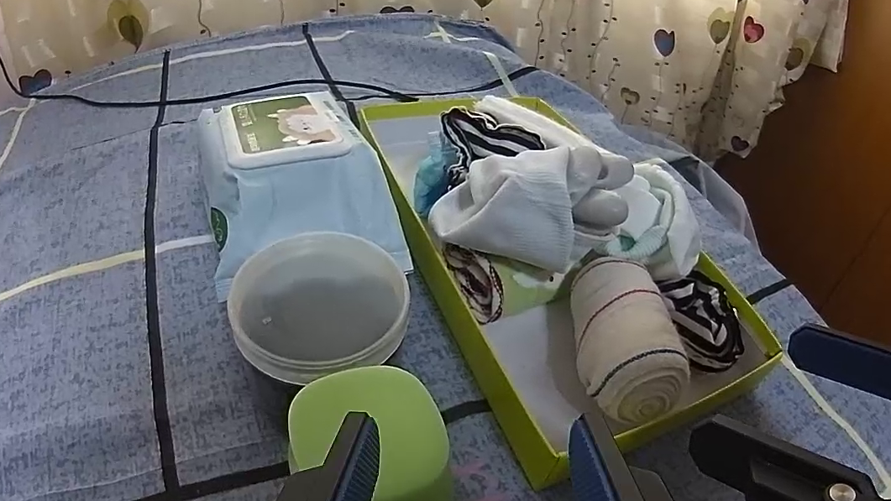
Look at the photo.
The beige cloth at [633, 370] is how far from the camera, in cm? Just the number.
19.9
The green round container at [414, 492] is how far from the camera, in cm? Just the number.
14.1
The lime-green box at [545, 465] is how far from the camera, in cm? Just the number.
19.1
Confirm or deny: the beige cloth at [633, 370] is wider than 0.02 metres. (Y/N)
Y
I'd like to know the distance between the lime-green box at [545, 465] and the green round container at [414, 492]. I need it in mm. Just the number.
68
